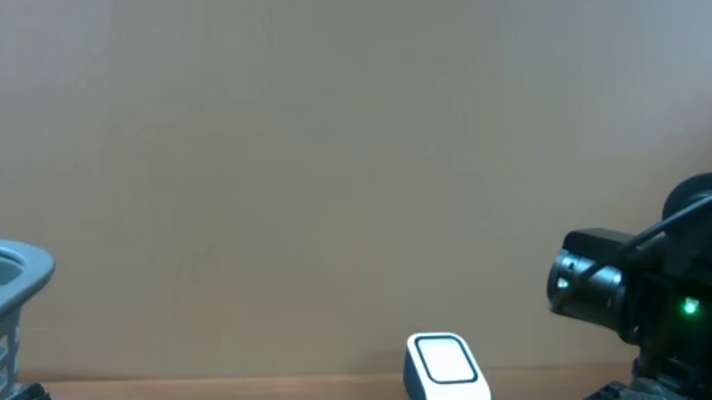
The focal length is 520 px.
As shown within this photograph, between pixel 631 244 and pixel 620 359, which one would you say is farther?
pixel 620 359

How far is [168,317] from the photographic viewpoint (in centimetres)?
68.4

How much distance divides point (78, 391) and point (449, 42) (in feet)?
2.170

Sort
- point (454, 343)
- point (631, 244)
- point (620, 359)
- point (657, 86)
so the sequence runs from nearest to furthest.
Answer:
1. point (631, 244)
2. point (454, 343)
3. point (657, 86)
4. point (620, 359)

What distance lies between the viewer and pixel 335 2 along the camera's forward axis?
639mm

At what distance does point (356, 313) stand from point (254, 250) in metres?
0.176

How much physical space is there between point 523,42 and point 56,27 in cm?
57.2

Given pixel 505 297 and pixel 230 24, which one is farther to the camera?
pixel 505 297

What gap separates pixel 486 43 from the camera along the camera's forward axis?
0.693 meters

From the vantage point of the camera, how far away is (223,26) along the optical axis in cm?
61.8

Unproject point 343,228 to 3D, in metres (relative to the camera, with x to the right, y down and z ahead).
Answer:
(-0.018, 0.040, 0.711)

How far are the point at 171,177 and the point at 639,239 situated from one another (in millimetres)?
518

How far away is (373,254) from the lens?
2.394 feet

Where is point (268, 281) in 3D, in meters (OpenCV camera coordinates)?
(-0.120, 0.112, 0.704)

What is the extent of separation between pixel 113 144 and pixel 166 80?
0.100 m

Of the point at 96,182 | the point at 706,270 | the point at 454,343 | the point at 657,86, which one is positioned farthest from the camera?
the point at 657,86

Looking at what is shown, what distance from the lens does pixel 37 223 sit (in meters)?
0.622

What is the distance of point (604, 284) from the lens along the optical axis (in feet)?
1.199

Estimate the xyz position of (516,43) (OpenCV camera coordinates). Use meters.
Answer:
(0.215, -0.208, 0.703)

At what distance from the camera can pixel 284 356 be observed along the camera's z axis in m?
0.736

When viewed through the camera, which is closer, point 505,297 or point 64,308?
point 64,308

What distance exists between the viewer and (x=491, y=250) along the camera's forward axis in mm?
770

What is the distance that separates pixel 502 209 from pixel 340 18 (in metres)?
0.351
